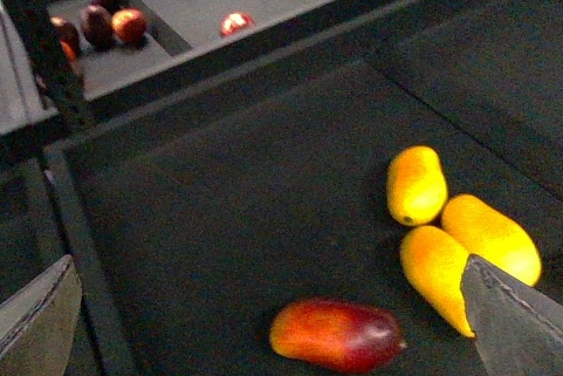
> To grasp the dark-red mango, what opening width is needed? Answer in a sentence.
The dark-red mango measures 0.062 metres across.
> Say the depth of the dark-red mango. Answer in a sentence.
Looking through the camera, the dark-red mango is about 0.419 metres away.
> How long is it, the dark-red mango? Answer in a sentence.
Physically, the dark-red mango is about 0.121 metres in length.
